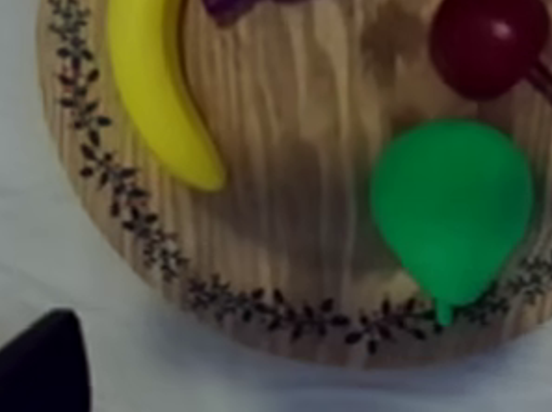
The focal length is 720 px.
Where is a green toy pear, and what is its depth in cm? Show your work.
Pixel: (452, 201)
Edge pixels: (394, 249), (526, 163)
Apparent size = sqrt((526 - 394)^2 + (249 - 163)^2) = 158 px
Physical size ≈ 6.9 cm
Depth = focal length * physical size / apparent size = 720 * 6.9 / 158 = 31.4 cm
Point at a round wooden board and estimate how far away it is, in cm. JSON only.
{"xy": [313, 80], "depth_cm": 34.7}
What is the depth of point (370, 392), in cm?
37.4
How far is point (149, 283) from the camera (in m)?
0.371
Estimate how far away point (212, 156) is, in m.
0.344
